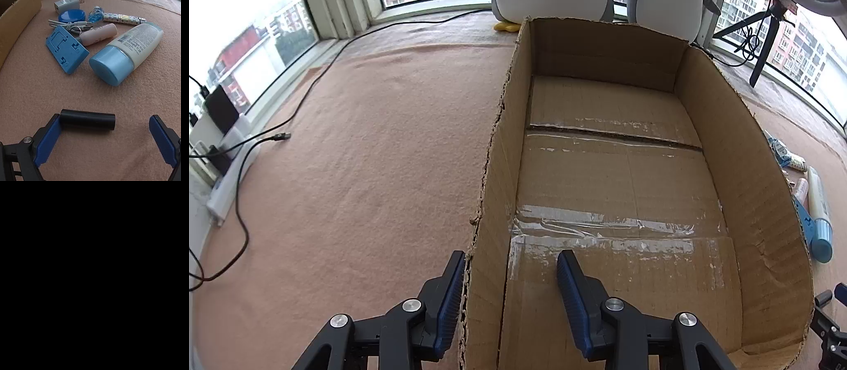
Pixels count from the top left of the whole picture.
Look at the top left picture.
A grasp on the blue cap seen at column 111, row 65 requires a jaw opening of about forty millimetres.
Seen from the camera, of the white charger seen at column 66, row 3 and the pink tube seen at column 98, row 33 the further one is the white charger.
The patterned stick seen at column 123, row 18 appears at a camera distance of one hundred ninety millimetres.
